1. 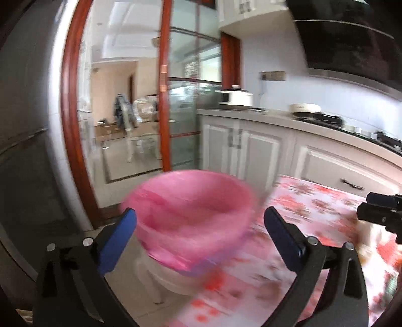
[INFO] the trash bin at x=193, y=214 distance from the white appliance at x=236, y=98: 104.4 cm
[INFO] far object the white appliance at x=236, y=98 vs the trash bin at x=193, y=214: The white appliance
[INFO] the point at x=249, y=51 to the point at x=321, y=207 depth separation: 88.3 cm
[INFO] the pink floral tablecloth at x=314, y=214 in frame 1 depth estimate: 31.4 cm
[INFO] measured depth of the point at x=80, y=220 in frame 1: 85.8 cm
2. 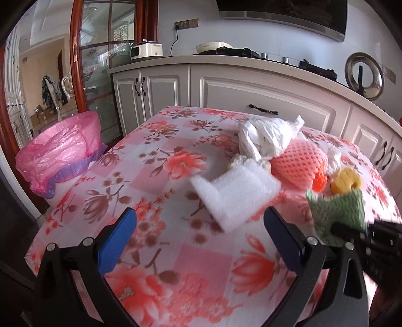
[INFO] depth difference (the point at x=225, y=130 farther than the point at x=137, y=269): 24.6 cm
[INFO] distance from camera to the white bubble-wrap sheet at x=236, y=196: 15.4 cm
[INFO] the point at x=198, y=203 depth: 20.0 cm
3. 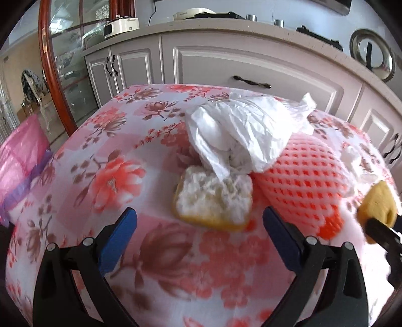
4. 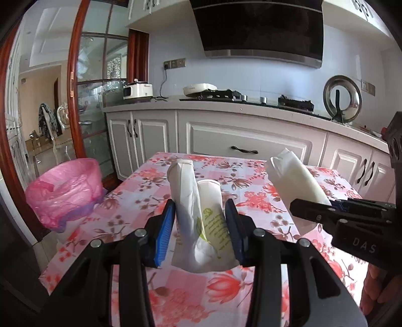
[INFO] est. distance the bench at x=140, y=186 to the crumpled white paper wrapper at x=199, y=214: 34.0 cm
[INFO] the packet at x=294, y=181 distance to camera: 13.8 cm
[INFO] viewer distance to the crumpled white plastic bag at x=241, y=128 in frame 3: 9.2 cm
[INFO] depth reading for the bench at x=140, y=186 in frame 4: 39.9 cm
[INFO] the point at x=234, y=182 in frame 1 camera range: 34.1 cm
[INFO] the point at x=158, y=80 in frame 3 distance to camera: 59.7 cm
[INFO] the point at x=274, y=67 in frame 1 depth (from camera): 108.6 cm
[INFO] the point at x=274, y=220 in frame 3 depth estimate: 9.1 cm
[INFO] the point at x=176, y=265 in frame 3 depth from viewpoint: 10.6 cm
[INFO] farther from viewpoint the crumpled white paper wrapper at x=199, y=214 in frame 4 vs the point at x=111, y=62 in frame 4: The point at x=111, y=62 in frame 4
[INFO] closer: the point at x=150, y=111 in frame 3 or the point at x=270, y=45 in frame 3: The point at x=150, y=111 in frame 3
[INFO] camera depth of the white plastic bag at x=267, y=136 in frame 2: 20.5 cm
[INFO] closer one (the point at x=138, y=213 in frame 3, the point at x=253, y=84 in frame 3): The point at x=138, y=213 in frame 3
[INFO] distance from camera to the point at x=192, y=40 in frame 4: 105.7 cm
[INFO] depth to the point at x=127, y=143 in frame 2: 32.4 cm
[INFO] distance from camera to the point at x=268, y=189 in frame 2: 15.8 cm
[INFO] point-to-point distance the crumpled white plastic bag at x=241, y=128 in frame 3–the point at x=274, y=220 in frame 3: 6.5 cm
